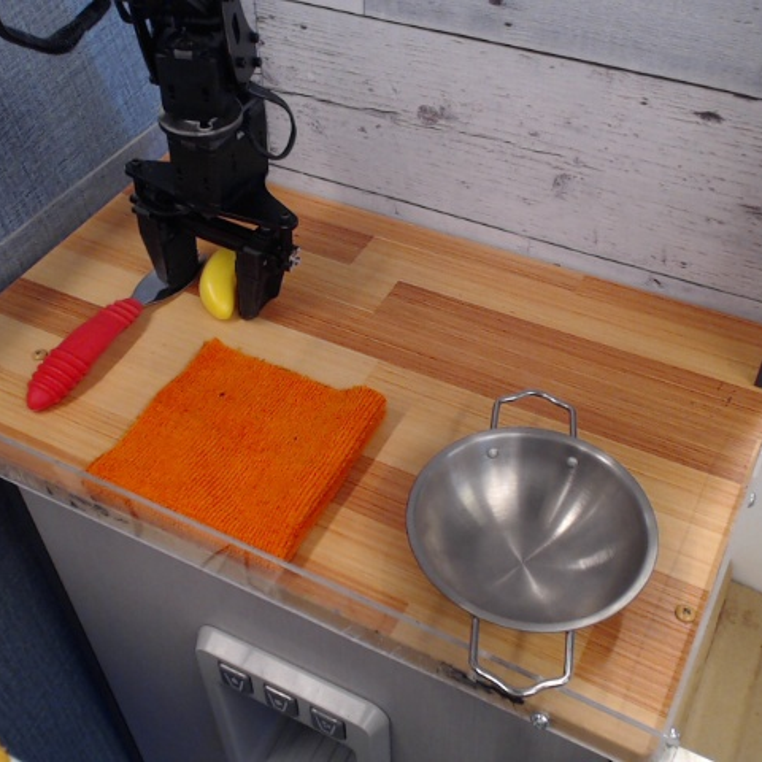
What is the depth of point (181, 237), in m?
0.533
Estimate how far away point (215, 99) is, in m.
0.445
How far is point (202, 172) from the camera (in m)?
0.471
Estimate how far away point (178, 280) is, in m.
0.544
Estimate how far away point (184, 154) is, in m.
0.470
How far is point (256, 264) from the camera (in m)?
0.488
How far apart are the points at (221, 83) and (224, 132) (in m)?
0.022
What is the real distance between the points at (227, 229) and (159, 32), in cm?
10.2
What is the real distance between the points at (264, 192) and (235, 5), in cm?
9.9
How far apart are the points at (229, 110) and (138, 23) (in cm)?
5.8
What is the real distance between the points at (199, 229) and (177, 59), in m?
0.098
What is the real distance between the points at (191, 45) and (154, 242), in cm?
11.5
